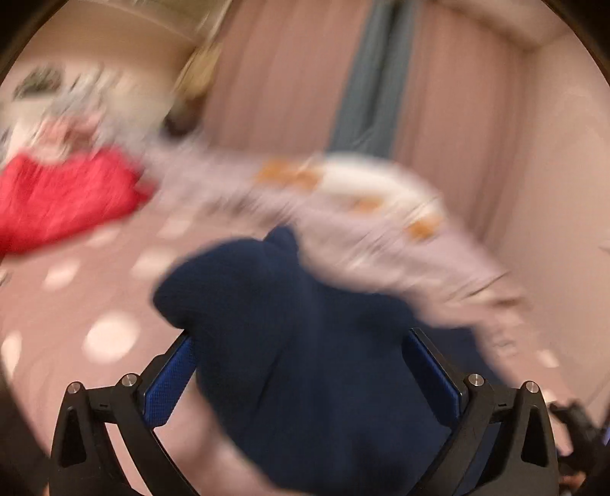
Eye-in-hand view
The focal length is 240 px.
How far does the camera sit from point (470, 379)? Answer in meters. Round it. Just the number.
0.07
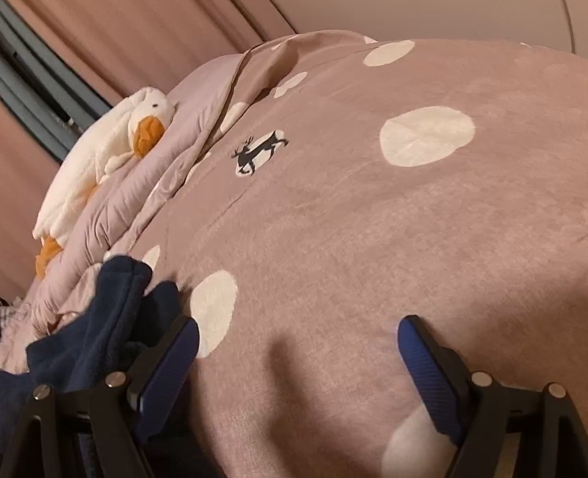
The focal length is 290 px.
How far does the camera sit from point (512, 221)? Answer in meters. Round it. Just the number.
0.10
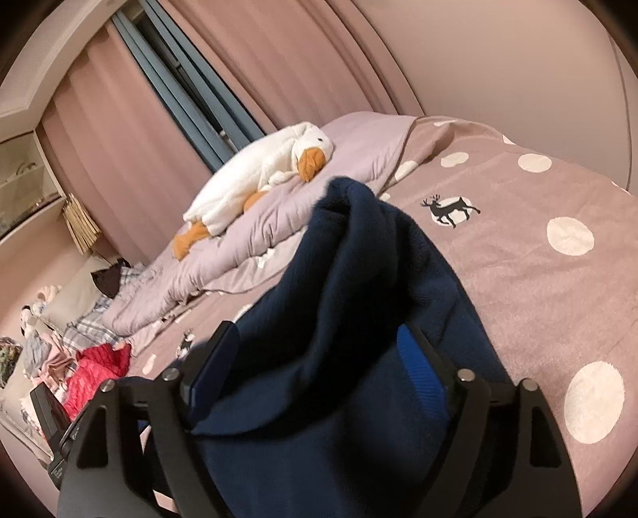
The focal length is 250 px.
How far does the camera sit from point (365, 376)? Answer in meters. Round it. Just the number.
0.19
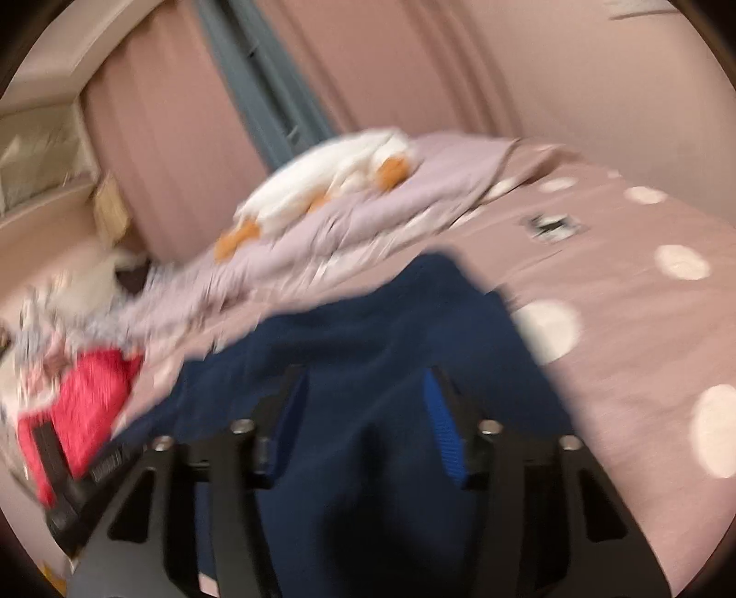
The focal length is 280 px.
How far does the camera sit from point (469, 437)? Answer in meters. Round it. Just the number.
0.07
